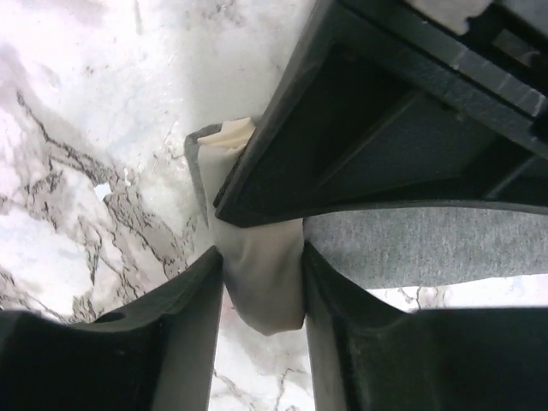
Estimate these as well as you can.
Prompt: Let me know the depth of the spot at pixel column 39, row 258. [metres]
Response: 0.149 m.

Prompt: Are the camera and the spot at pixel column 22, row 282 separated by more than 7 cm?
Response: Yes.

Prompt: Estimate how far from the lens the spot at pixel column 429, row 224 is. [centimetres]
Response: 13.6 cm.

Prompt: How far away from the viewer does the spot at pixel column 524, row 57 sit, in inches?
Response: 2.5 in.

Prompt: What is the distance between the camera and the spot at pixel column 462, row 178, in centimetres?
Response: 9.0 cm.

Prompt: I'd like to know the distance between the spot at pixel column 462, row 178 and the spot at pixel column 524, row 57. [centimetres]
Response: 3.4 cm.

